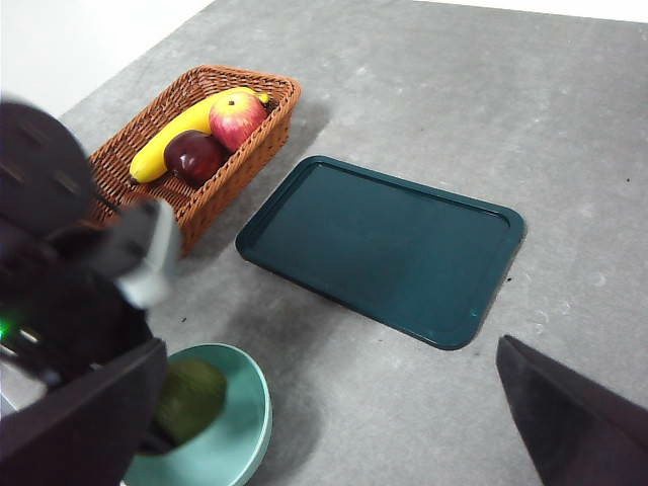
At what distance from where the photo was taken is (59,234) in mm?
224

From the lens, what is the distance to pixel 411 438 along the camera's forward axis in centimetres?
34.8

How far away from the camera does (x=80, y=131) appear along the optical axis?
71.7 cm

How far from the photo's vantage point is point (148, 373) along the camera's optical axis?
0.367 ft

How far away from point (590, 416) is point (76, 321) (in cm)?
22.3

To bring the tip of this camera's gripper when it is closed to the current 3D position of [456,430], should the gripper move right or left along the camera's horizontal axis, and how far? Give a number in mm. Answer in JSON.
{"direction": "right", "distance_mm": 92}

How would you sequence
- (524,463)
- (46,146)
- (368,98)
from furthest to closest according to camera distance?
(368,98) → (524,463) → (46,146)

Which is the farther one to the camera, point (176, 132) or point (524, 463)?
point (176, 132)

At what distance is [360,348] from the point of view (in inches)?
15.79

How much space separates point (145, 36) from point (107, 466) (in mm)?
903

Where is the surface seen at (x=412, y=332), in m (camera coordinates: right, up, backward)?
(0.069, -0.079, -0.394)

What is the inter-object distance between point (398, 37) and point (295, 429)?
584 millimetres

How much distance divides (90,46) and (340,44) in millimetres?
420

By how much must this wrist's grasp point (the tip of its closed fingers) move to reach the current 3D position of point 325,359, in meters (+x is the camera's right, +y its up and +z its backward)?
(-0.007, -0.074, -0.278)

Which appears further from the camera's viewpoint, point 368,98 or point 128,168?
point 368,98

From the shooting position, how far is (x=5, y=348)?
8.44 inches

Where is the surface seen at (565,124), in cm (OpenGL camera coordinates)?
(26.4, 13.3, -51.9)

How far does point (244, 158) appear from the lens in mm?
500

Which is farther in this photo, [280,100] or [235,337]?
[280,100]

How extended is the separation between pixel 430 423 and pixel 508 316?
0.375ft

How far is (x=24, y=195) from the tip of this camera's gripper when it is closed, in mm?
170

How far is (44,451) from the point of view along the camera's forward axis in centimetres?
7.8

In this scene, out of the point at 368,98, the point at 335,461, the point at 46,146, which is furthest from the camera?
the point at 368,98

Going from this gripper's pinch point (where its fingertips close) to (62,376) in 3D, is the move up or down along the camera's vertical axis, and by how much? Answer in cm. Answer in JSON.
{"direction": "down", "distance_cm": 3.6}

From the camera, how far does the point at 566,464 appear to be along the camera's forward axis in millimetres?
93

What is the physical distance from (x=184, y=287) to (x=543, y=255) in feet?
1.17

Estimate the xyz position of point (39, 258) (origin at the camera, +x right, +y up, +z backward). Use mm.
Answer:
(-136, -8, -213)
